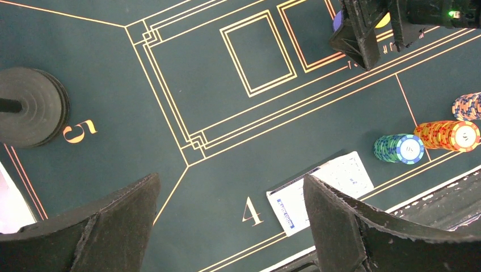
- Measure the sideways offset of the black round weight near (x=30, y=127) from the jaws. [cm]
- left 27.6 cm
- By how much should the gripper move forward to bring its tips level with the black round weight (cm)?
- 14.5 cm
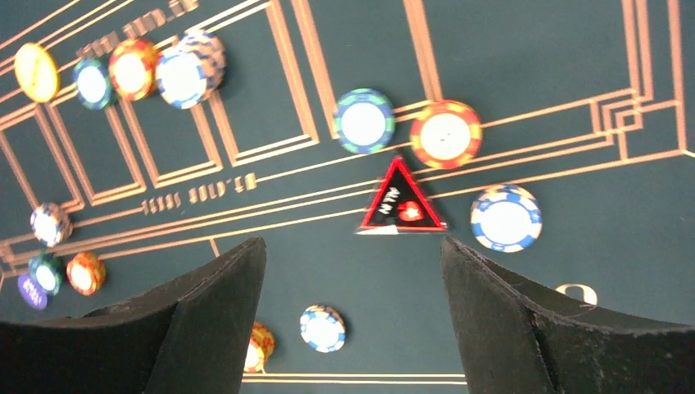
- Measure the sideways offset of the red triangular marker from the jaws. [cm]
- right 3.6 cm
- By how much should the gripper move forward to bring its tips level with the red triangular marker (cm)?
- 8.3 cm
